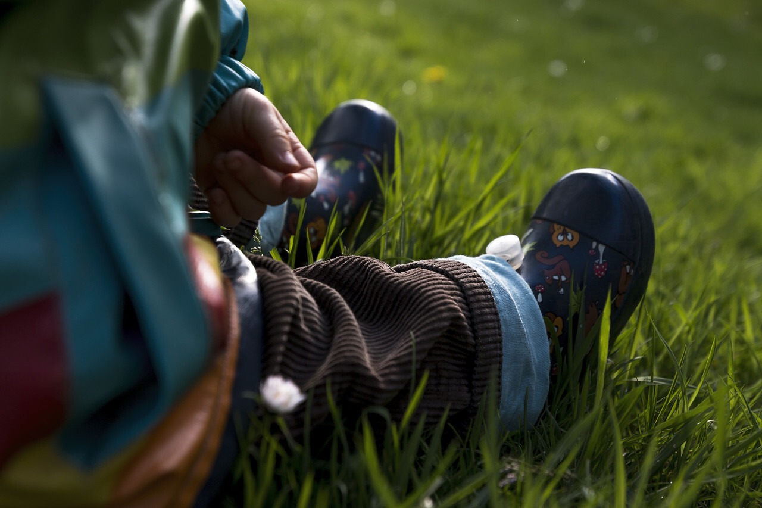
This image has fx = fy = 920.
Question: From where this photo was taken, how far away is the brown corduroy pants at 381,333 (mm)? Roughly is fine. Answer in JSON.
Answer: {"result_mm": 445}

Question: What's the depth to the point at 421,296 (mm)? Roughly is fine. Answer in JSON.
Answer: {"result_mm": 448}

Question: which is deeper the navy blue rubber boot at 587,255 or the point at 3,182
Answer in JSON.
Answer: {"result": "navy blue rubber boot at 587,255"}

